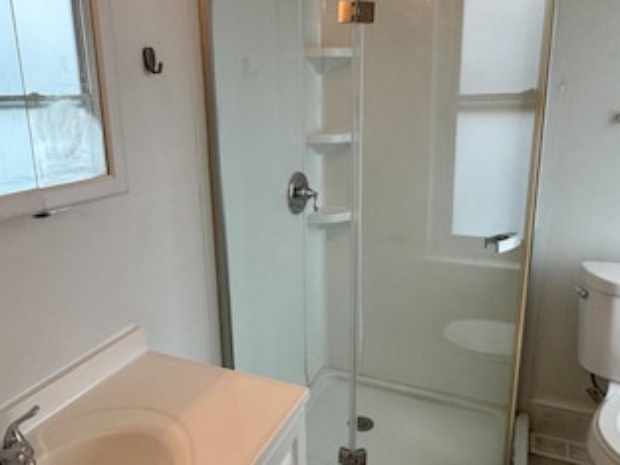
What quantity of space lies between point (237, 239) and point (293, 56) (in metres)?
0.71

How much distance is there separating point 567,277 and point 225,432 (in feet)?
5.24

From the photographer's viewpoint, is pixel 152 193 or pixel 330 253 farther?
pixel 330 253

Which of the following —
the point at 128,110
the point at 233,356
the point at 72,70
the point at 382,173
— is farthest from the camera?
the point at 382,173

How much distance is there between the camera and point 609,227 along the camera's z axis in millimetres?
1957

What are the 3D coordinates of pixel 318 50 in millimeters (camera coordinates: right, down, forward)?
(25, -655, 1840)

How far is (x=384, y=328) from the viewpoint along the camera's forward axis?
2181mm

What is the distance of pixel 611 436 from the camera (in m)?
1.56

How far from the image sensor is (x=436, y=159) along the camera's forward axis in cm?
201

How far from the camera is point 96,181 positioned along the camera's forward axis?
1.02m

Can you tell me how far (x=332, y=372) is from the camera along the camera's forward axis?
2152 mm

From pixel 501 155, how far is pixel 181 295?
1.27 metres

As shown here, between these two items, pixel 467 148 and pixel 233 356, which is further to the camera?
pixel 467 148

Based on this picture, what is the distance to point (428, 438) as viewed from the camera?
2.05 m

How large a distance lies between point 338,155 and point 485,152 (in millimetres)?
547

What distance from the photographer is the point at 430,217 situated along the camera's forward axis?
6.71ft

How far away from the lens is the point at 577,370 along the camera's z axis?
2.12m

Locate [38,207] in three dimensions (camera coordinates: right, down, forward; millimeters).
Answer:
(-498, -46, 901)

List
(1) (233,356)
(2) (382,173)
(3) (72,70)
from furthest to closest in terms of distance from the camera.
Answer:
(2) (382,173) > (1) (233,356) > (3) (72,70)

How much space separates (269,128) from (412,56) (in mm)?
602

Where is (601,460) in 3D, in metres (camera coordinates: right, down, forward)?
(0.84, 0.66, 1.54)

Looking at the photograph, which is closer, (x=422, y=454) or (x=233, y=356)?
(x=233, y=356)

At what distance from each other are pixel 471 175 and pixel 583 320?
0.65 m
